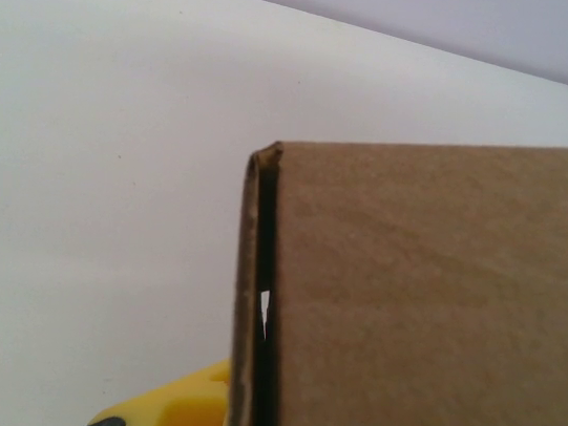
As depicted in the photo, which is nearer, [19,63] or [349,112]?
[19,63]

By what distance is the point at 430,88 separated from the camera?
0.494 metres

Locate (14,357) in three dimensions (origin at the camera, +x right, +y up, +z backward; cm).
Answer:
(-15.6, -8.3, -22.5)

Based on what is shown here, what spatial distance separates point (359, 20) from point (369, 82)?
7.8 cm

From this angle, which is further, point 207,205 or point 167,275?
point 207,205

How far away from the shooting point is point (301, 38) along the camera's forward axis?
1.462 feet

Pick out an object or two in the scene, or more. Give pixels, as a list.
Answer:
- paper box [432,317]

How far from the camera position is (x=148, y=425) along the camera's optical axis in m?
0.064

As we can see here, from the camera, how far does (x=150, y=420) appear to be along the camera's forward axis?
0.214ft

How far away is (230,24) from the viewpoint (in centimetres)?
41.3

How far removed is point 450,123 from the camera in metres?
0.480

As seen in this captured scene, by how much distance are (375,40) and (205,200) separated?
31.2 centimetres

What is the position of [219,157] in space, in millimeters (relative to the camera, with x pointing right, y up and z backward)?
(-53, 45, -338)

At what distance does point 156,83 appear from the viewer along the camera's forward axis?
34.7cm

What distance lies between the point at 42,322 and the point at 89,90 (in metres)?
0.182

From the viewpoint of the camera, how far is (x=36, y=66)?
1.014 feet

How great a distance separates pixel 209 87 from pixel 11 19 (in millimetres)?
166

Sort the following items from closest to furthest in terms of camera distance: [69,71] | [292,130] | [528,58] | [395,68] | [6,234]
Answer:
[6,234] < [69,71] < [292,130] < [395,68] < [528,58]
